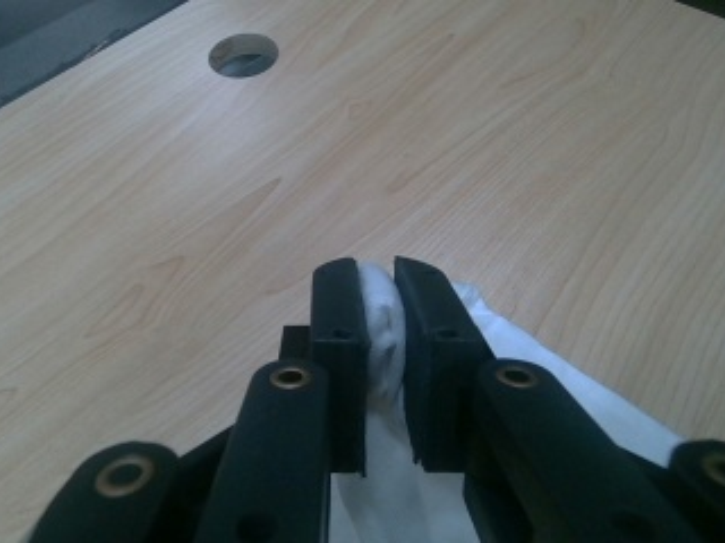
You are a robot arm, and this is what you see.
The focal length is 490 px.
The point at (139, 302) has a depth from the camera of 0.240 m.
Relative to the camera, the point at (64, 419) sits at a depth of 0.209 m.
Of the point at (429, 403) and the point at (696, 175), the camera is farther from the point at (696, 175).
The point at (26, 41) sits 1.265 m from the camera.
